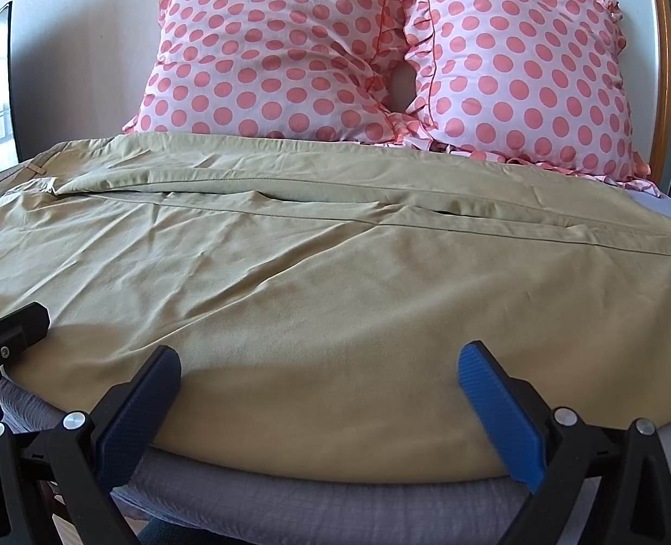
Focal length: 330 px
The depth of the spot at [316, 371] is 11.5 centimetres.
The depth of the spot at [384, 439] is 9.2 centimetres.
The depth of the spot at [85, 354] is 10.9 centimetres.
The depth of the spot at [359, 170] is 31.1 centimetres.
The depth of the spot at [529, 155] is 38.5 centimetres.
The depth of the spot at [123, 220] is 22.5 centimetres.
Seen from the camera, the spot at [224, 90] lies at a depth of 41.4 centimetres.
